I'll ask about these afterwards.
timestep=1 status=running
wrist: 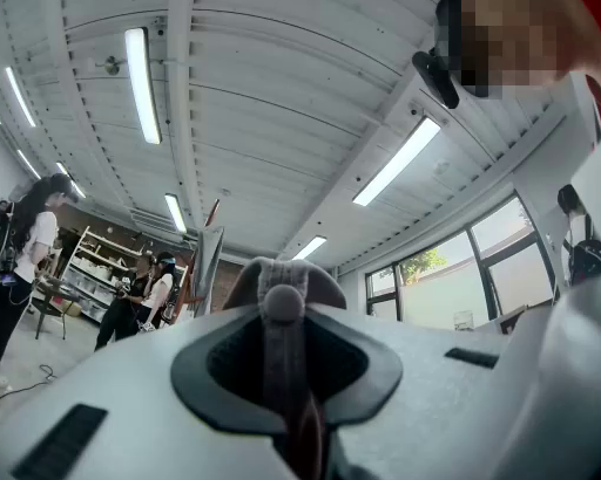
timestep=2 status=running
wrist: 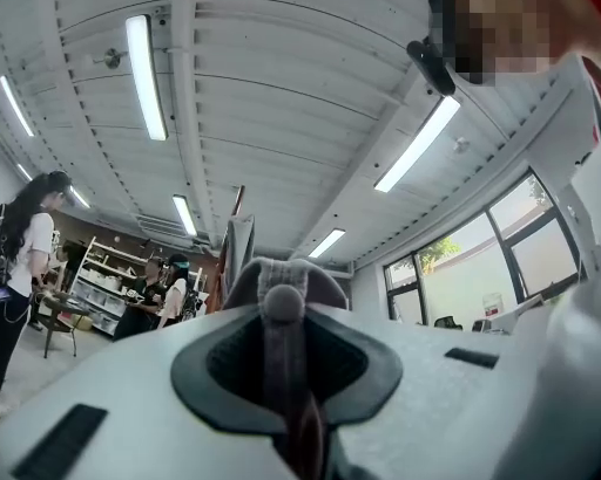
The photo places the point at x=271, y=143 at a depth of 1.8 metres.
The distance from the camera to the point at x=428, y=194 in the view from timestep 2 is 2.5 metres.
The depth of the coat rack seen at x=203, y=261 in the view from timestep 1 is 0.8 metres.
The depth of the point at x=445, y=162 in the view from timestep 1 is 1.5 metres.
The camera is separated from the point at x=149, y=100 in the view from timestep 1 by 0.9 metres.
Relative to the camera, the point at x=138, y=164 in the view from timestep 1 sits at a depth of 2.0 metres.
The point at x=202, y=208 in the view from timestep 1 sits 3.1 metres from the camera.
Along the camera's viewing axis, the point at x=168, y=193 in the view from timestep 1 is 2.2 metres out.
